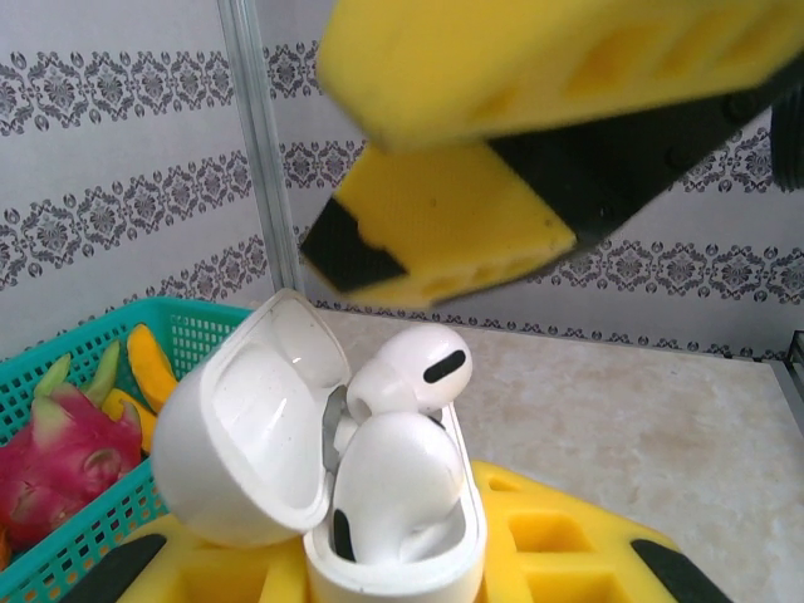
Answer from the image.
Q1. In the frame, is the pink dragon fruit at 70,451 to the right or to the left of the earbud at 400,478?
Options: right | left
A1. left

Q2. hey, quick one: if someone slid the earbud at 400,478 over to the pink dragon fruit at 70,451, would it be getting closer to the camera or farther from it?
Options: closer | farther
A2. farther

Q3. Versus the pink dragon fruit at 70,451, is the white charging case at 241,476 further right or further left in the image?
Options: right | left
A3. right

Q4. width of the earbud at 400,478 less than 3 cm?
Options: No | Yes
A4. Yes

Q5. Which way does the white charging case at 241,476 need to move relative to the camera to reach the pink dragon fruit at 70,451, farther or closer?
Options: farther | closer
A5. farther

